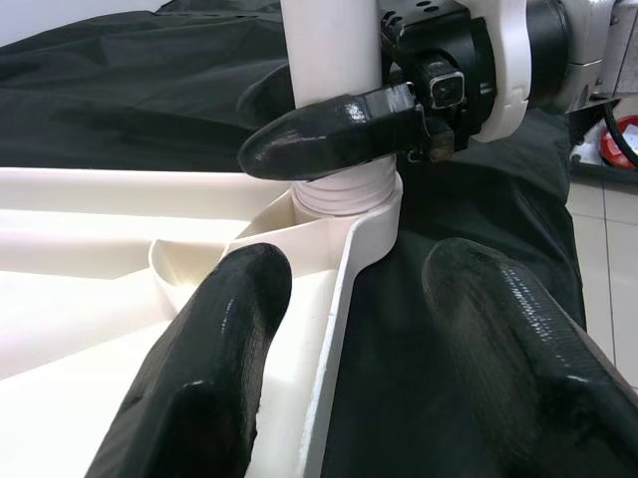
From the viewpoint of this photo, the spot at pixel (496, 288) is 7.1 cm away.
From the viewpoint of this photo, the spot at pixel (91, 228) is 21.8 cm away.
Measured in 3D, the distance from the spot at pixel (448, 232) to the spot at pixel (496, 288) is 15.0 cm.
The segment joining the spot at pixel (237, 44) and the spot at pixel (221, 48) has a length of 1.9 cm.
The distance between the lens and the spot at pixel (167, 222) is 21.7 cm.
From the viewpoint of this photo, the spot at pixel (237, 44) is 44.3 cm away.
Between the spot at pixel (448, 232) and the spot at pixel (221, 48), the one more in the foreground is the spot at pixel (448, 232).
